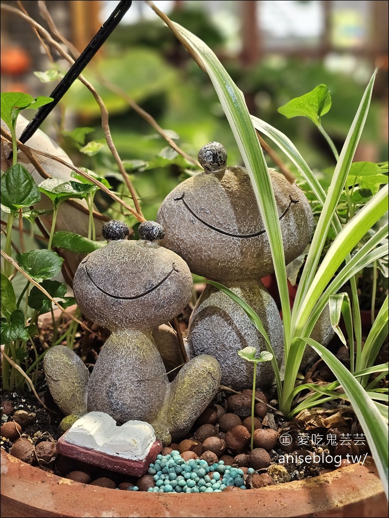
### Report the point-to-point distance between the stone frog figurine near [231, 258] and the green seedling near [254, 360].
2.9 inches

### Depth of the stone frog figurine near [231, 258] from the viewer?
20.0 inches

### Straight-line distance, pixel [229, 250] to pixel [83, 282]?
3.7 inches

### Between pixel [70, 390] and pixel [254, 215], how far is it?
6.2 inches

